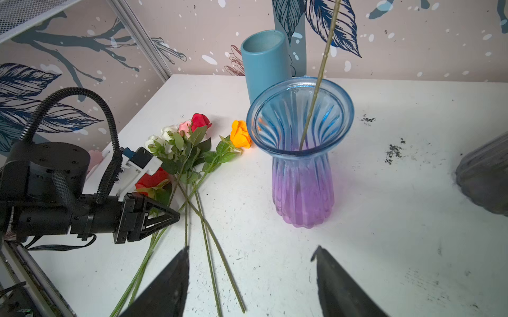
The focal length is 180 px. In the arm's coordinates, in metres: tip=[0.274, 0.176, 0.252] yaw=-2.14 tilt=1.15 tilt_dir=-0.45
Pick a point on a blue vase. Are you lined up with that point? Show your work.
Blue vase: pixel (267, 66)
Where the gripper would land, going straight down: (292, 287)
Error right in the picture ~ 0.017 m, ignoring height (the point only appears left of the landing spot because of the viewpoint)
Error up in the picture ~ 0.250 m
Picture right, in the arm's axes = (cos(yaw), sin(yaw)) = (cos(-2.14), sin(-2.14)) = (-0.539, -0.842)
Picture up, in the arm's axes = (-sin(yaw), cos(yaw)) = (0.842, -0.539)
Move = error right * picture right + error up * picture up = 0.017 * (-0.539, -0.842) + 0.250 * (0.842, -0.539) = (0.201, -0.149) m
Goal = tip + move = (0.274, 0.176) + (0.201, -0.149) = (0.475, 0.027) m
Length of the move = sqrt(0.201**2 + (-0.149)**2) = 0.250 m
Lined up (within 0.02 m)? 0.250 >= 0.02, so no
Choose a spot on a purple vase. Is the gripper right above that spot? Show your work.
Purple vase: pixel (302, 184)
Where the gripper would land, going straight down: (292, 287)
Error right in the picture ~ 0.037 m
Error up in the picture ~ 0.088 m
Picture right, in the arm's axes = (cos(yaw), sin(yaw)) = (cos(-2.14), sin(-2.14)) = (-0.539, -0.842)
Picture up, in the arm's axes = (-sin(yaw), cos(yaw)) = (0.842, -0.539)
Move = error right * picture right + error up * picture up = 0.037 * (-0.539, -0.842) + 0.088 * (0.842, -0.539) = (0.054, -0.079) m
Goal = tip + move = (0.274, 0.176) + (0.054, -0.079) = (0.328, 0.097) m
Length of the move = sqrt(0.054**2 + (-0.079)**2) = 0.096 m
Lined up (within 0.02 m)? 0.096 >= 0.02, so no
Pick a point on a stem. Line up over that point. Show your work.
Stem: pixel (198, 203)
Where the gripper would land, going straight down: (292, 287)
Error right in the picture ~ -0.186 m
Error up in the picture ~ 0.151 m
Picture right, in the arm's axes = (cos(yaw), sin(yaw)) = (cos(-2.14), sin(-2.14)) = (-0.539, -0.842)
Picture up, in the arm's axes = (-sin(yaw), cos(yaw)) = (0.842, -0.539)
Move = error right * picture right + error up * picture up = -0.186 * (-0.539, -0.842) + 0.151 * (0.842, -0.539) = (0.227, 0.075) m
Goal = tip + move = (0.274, 0.176) + (0.227, 0.075) = (0.501, 0.251) m
Length of the move = sqrt(0.227**2 + 0.075**2) = 0.239 m
Lined up already (within 0.02 m)? 0.239 >= 0.02, so no
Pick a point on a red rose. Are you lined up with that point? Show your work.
Red rose: pixel (200, 120)
Where the gripper would land, going straight down: (292, 287)
Error right in the picture ~ -0.180 m
Error up in the picture ~ 0.333 m
Picture right, in the arm's axes = (cos(yaw), sin(yaw)) = (cos(-2.14), sin(-2.14)) = (-0.539, -0.842)
Picture up, in the arm's axes = (-sin(yaw), cos(yaw)) = (0.842, -0.539)
Move = error right * picture right + error up * picture up = -0.180 * (-0.539, -0.842) + 0.333 * (0.842, -0.539) = (0.377, -0.028) m
Goal = tip + move = (0.274, 0.176) + (0.377, -0.028) = (0.651, 0.148) m
Length of the move = sqrt(0.377**2 + (-0.028)**2) = 0.378 m
Lined up (within 0.02 m)? 0.378 >= 0.02, so no
